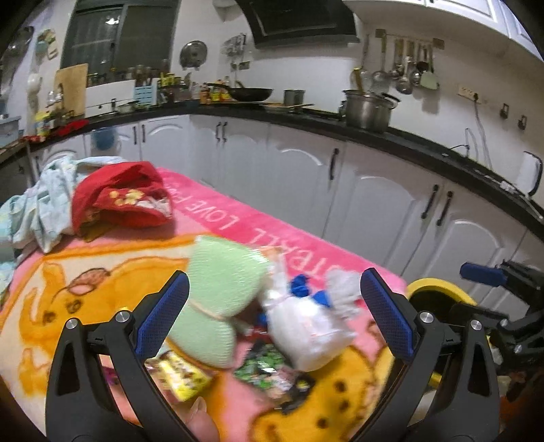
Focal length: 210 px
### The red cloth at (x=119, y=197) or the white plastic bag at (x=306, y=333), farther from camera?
red cloth

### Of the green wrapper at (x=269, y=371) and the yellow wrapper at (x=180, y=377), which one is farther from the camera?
green wrapper

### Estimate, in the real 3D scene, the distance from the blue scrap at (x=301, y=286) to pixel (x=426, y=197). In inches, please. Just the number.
23.1

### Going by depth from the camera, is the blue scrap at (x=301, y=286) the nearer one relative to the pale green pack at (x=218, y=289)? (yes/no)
no

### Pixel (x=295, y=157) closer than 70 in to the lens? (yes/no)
yes

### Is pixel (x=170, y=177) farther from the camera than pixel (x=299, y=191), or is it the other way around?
pixel (x=299, y=191)

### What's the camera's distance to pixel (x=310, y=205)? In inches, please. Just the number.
36.0

